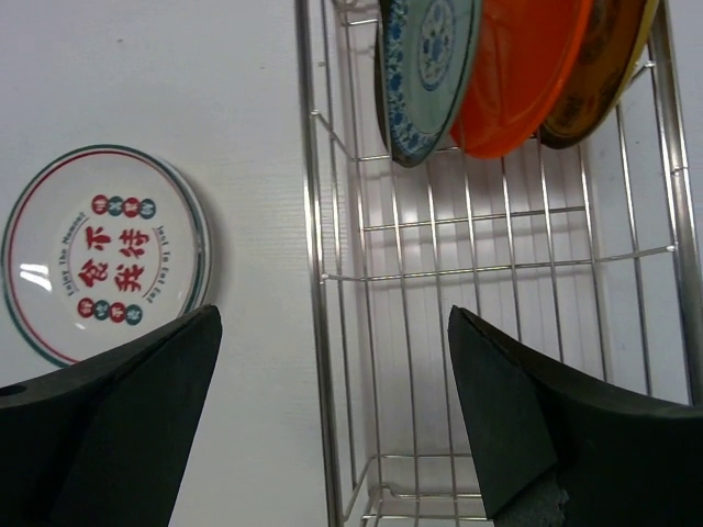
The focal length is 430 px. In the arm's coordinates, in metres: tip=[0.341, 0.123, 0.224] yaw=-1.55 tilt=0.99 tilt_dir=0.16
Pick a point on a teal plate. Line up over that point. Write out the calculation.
Teal plate: pixel (431, 35)
Spot straight below the gripper: (394, 312)
Error right in the image ≈ 0.033 m
Error up in the image ≈ 0.172 m
Image right, in the arm's axes = (cos(yaw), sin(yaw)) = (cos(-1.55), sin(-1.55)) = (0.021, -1.000)
Image up, in the arm's axes = (-sin(yaw), cos(yaw)) = (1.000, 0.021)
Move = error right × image right + error up × image up = 0.033 × (0.021, -1.000) + 0.172 × (1.000, 0.021) = (0.173, -0.029) m
Goal = tip + move = (0.341, 0.123) + (0.173, -0.029) = (0.514, 0.094) m
Distance to move = √(0.173² + (-0.029)²) = 0.175 m
Lined up before moving (within 0.02 m)? 0.175 ≥ 0.02, so no
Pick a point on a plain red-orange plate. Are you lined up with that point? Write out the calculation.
Plain red-orange plate: pixel (509, 93)
Spot straight below the gripper: (394, 312)
Error right in the image ≈ 0.077 m
Error up in the image ≈ 0.127 m
Image right, in the arm's axes = (cos(yaw), sin(yaw)) = (cos(-1.55), sin(-1.55)) = (0.021, -1.000)
Image up, in the arm's axes = (-sin(yaw), cos(yaw)) = (1.000, 0.021)
Move = error right × image right + error up × image up = 0.077 × (0.021, -1.000) + 0.127 × (1.000, 0.021) = (0.129, -0.074) m
Goal = tip + move = (0.341, 0.123) + (0.129, -0.074) = (0.470, 0.049) m
Distance to move = √(0.129² + (-0.074)²) = 0.149 m
Lined up (within 0.02 m)? 0.149 ≥ 0.02, so no
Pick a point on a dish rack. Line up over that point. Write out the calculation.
Dish rack: pixel (567, 246)
Spot straight below the gripper: (394, 312)
Error right in the image ≈ 0.130 m
Error up in the image ≈ 0.051 m
Image right, in the arm's axes = (cos(yaw), sin(yaw)) = (cos(-1.55), sin(-1.55)) = (0.021, -1.000)
Image up, in the arm's axes = (-sin(yaw), cos(yaw)) = (1.000, 0.021)
Move = error right × image right + error up × image up = 0.130 × (0.021, -1.000) + 0.051 × (1.000, 0.021) = (0.054, -0.129) m
Goal = tip + move = (0.341, 0.123) + (0.054, -0.129) = (0.395, -0.006) m
Distance to move = √(0.054² + (-0.129)²) = 0.140 m
Lined up before moving (within 0.02 m)? 0.140 ≥ 0.02, so no
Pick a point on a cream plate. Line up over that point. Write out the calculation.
Cream plate: pixel (105, 260)
Spot straight below the gripper: (394, 312)
Error right in the image ≈ -0.259 m
Error up in the image ≈ 0.044 m
Image right, in the arm's axes = (cos(yaw), sin(yaw)) = (cos(-1.55), sin(-1.55)) = (0.021, -1.000)
Image up, in the arm's axes = (-sin(yaw), cos(yaw)) = (1.000, 0.021)
Move = error right × image right + error up × image up = -0.259 × (0.021, -1.000) + 0.044 × (1.000, 0.021) = (0.039, 0.260) m
Goal = tip + move = (0.341, 0.123) + (0.039, 0.260) = (0.380, 0.383) m
Distance to move = √(0.039² + 0.260²) = 0.263 m
Lined up before moving (within 0.02 m)? 0.263 ≥ 0.02, so no
